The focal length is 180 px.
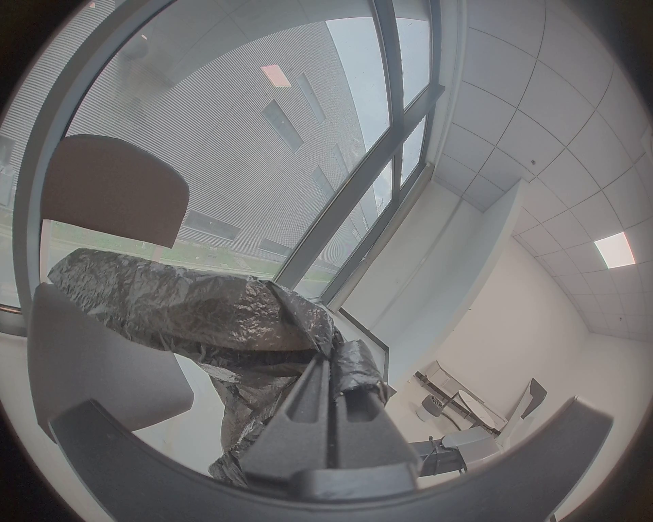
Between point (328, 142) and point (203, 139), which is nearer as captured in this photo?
point (203, 139)

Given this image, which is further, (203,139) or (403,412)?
(403,412)

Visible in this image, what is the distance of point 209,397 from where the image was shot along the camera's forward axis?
600 mm

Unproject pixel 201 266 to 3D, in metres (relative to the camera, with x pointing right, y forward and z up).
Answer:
(-0.642, 0.786, -0.019)

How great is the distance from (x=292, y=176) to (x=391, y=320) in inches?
104.86

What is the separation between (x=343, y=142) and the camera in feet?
3.396

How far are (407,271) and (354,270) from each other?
89.8 cm

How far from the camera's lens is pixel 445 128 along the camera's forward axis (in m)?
1.720

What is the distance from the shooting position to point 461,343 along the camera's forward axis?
88.78 inches

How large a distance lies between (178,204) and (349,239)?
6.680ft

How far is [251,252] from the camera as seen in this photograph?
104.0 cm

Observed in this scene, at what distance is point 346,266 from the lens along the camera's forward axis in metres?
2.783

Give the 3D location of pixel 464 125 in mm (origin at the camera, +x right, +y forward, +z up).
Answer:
(1720, 1470, 1713)

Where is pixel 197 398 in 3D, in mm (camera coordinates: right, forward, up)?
(-579, 553, -612)

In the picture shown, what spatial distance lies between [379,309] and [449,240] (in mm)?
1714

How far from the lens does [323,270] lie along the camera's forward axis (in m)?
2.224

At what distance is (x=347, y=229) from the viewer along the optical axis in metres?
2.015

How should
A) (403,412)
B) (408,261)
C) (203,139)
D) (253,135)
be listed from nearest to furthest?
(203,139) → (253,135) → (403,412) → (408,261)

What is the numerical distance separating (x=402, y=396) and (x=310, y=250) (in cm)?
197.2

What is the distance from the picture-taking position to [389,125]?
4.216ft

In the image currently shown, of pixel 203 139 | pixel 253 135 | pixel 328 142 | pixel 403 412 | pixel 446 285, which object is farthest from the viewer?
pixel 446 285

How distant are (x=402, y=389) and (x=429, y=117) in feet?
11.658

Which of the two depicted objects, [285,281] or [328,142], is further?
[285,281]
